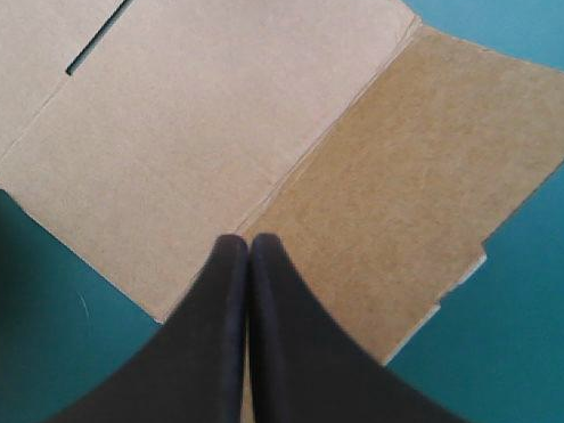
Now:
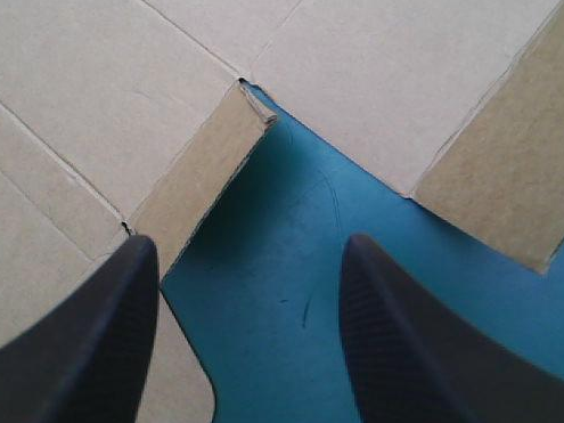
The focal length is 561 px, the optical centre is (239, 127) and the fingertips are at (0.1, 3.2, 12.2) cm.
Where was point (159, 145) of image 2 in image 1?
out of view
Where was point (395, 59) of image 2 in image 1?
[160, 167]
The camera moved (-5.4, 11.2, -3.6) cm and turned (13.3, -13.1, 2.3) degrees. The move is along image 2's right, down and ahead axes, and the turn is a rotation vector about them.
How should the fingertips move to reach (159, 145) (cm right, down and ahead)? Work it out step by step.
Same point in image 1: out of view, so can't triangulate
Depth by eye ≈ 30.1 cm
Right of the camera = (x − centre x) × depth ÷ focal length = (159 − 239) × 30.1 ÷ 561 = -4.3 cm
Down from the camera = (y − centre y) × depth ÷ focal length = (145 − 127) × 30.1 ÷ 561 = 1.0 cm
Offset = (right, down, depth) − fingertips = (-4.3, 1.0, 30.1) − (0.1, 3.2, 12.2) = (-4.4, -2.2, 17.9) cm
Between the fingers? no
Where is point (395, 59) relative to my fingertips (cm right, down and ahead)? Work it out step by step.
Same point in image 1: (160, 167)
Lens distortion: small
With the camera's turn undone = (160, 167) rotated by (-13.3, 13.1, -2.3) degrees = (293, 303)
Disparity in y = 303 − 59 = 244 px
Pixels from centre = 303 − 127 = 176 px
Depth = (focal length × move down − pixels from centre × move ahead) ÷ disparity = (561 × 11.2 − 176 × (-3.6)) ÷ 244 = (6283.2 − (-633.6)) ÷ 244 = 6916.8 ÷ 244 = 28.3 cm
Right of the camera = (x − centre x) × depth ÷ focal length = (395 − 239) × 28.3 ÷ 561 = 7.9 cm
Down from the camera = (y − centre y) × depth ÷ focal length = (59 − 127) × 28.3 ÷ 561 = -3.4 cm
Offset = (right, down, depth) − fingertips = (7.9, -3.4, 28.3) − (0.1, 3.2, 12.2) = (7.8, -6.6, 16.1) cm
Between the fingers? no
